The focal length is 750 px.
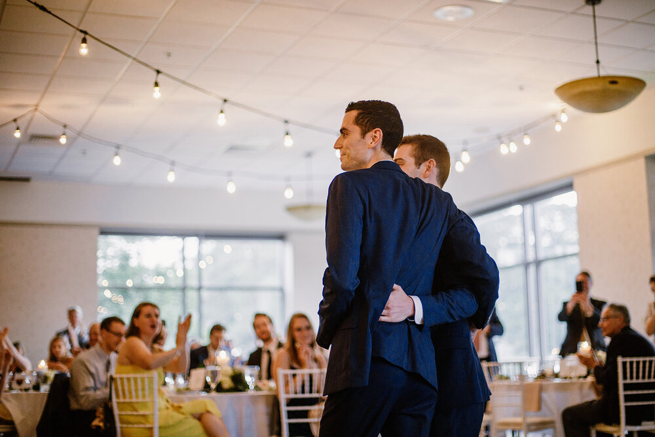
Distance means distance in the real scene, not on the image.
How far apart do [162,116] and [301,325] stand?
11.4 feet

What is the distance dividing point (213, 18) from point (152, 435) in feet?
9.97

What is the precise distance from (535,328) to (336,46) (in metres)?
5.89

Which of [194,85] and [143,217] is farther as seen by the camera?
[143,217]

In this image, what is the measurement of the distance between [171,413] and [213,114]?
13.9 ft

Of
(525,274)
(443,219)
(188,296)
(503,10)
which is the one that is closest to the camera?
(443,219)

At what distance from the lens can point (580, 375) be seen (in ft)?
20.3

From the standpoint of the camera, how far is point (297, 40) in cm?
620

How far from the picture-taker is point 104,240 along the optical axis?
1209 centimetres

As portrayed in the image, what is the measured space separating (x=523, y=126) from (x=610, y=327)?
413 cm

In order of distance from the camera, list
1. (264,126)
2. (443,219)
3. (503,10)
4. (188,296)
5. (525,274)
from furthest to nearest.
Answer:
1. (188,296)
2. (525,274)
3. (264,126)
4. (503,10)
5. (443,219)

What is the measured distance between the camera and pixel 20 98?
7.56 meters

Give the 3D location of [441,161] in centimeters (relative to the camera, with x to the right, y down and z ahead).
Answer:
(35, -17, 228)

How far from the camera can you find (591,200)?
8.78 metres

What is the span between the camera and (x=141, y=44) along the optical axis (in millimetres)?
6184

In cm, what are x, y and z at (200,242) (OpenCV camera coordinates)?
(-214, 40, 1270)

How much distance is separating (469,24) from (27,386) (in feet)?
14.4

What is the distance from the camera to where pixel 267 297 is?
1320 cm

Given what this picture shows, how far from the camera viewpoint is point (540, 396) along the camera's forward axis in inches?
232

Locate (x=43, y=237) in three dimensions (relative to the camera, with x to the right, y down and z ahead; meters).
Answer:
(-4.28, 0.29, 11.34)

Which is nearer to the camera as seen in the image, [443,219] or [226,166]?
[443,219]

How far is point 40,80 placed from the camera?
7012 millimetres

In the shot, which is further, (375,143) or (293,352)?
(293,352)
